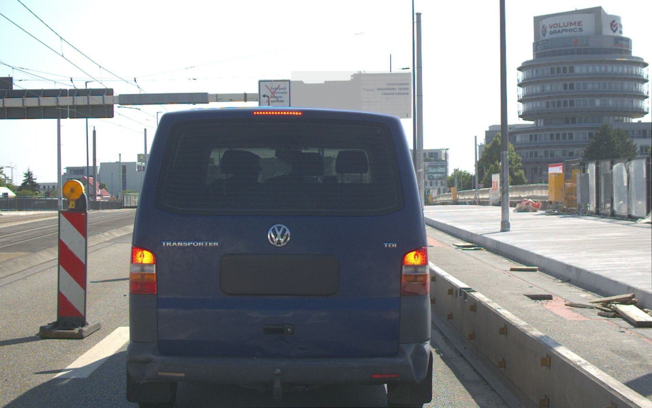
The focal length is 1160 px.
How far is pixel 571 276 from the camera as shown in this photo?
19385mm

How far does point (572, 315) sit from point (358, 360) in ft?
26.6

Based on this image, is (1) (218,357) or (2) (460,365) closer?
(1) (218,357)

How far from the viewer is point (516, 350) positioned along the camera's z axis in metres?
8.31

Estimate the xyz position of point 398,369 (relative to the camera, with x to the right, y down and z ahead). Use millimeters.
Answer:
(427, 962, 6656)

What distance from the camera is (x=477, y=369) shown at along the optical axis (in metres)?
9.54

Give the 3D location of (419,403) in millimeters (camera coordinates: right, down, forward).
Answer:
(578, 1222, 7045)

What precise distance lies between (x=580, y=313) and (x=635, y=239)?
10.8m

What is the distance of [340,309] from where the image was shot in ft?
21.7

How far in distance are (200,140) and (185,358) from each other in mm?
1259

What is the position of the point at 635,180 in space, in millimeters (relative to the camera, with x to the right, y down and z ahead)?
(9403, -576, 35081)

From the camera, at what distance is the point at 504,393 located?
8.28m

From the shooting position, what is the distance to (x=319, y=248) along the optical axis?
22.4 ft

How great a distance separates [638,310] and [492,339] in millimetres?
5334

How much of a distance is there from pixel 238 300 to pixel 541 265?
1597cm

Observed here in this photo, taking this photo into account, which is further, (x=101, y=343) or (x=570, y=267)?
(x=570, y=267)

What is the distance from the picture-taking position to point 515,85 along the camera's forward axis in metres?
30.1

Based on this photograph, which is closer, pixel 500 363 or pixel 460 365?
pixel 500 363

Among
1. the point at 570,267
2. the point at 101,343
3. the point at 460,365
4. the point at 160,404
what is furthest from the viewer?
the point at 570,267

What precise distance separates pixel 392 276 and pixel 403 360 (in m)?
0.49

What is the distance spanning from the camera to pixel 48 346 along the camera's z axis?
1056 cm

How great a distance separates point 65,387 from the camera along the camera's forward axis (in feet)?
28.2

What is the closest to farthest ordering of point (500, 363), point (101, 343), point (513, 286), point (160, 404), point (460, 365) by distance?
1. point (160, 404)
2. point (500, 363)
3. point (460, 365)
4. point (101, 343)
5. point (513, 286)
